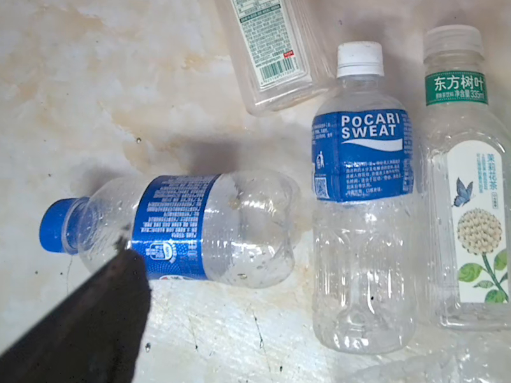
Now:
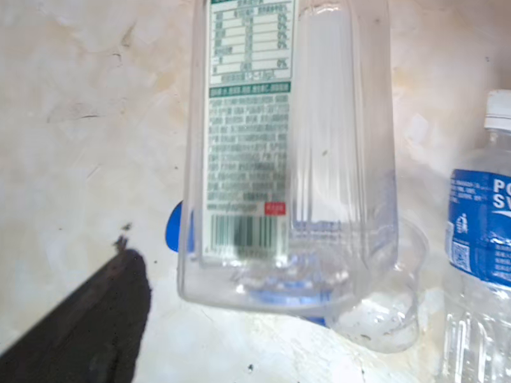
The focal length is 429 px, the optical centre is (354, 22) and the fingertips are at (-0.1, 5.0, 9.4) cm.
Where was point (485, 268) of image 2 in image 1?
[339, 190]
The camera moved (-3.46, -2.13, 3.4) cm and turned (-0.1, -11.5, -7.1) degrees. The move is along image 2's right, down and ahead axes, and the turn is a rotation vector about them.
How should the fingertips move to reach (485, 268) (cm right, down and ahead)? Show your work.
Same point in image 1: (339, 190)
Lens distortion: small
With the camera's turn undone = (339, 190) rotated by (0.1, 11.5, 7.1) degrees = (405, 193)
Disparity in x = 405 - 485 = -80 px
Pixels from centre = 405 - 354 = 51 px
Depth = (focal length · move right - pixels from centre · move ahead) / disparity = (429 · (-3.46) - 51 · 3.4) / (-80) = (-1484.34 - 173.4) / (-80) = -1657.74 / (-80) = 20.7 cm
Right of the camera ≈ 6.3 cm
Down from the camera ≈ 11.2 cm
Offset = (right, down, depth) - fingertips = (6.3, 11.2, 20.7) - (-0.1, 5.0, 9.4) = (6.4, 6.2, 11.3) cm
If I closed now, would that point be between the fingertips? no
